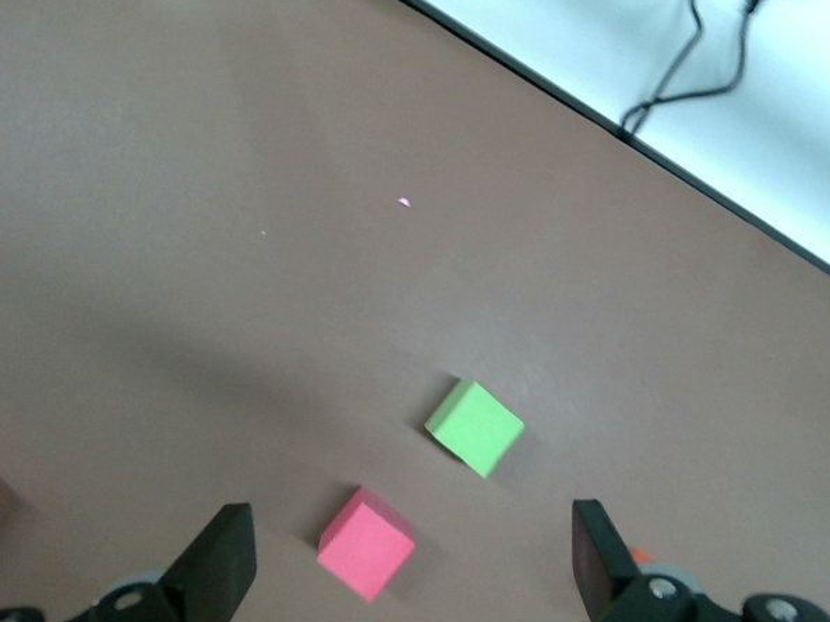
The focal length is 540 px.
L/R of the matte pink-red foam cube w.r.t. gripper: left
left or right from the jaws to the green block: right
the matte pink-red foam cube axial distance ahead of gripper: 27 cm
